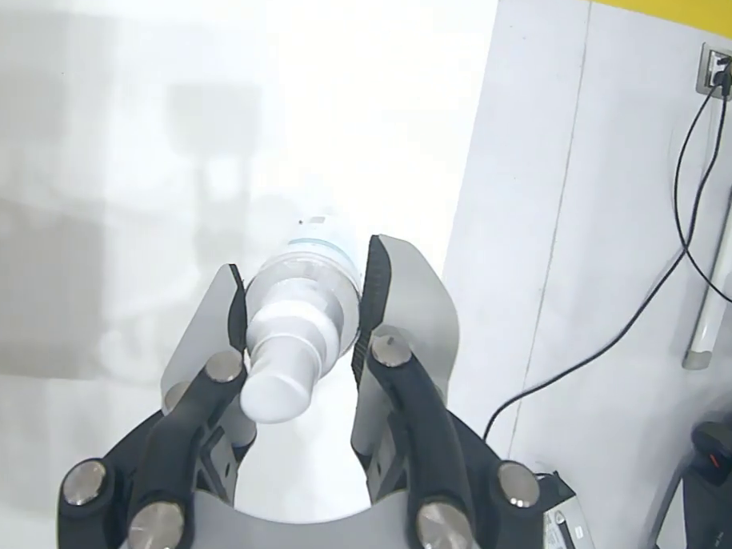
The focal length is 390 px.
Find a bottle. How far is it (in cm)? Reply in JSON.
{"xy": [286, 349], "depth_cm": 8.6}
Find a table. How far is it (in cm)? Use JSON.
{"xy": [217, 27], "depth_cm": 22.6}
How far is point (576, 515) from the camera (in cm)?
88.6
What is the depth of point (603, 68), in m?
0.801
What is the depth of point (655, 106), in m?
0.822
